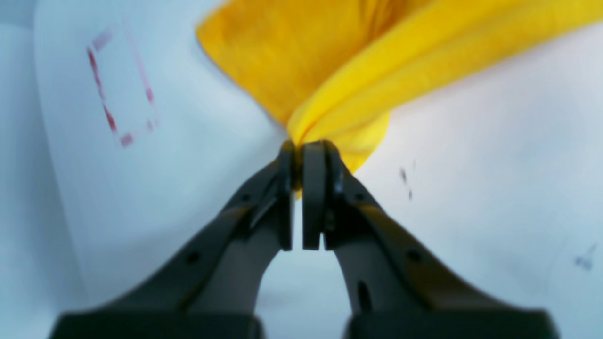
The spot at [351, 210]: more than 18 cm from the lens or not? no
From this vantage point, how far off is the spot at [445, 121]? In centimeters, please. approximately 19.9 cm
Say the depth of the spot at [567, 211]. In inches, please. approximately 6.5 in
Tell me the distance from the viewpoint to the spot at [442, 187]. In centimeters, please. approximately 19.9 cm
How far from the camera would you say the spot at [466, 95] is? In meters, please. approximately 0.192 m
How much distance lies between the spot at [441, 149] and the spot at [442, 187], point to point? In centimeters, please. approximately 3.0 cm
